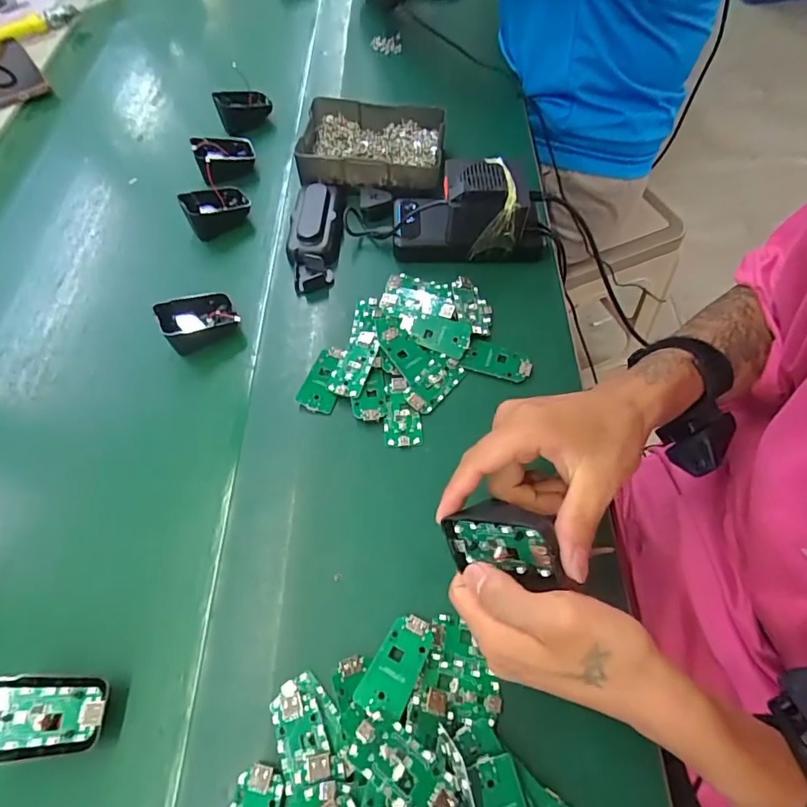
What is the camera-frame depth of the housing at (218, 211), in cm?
53.4
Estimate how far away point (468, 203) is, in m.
0.445
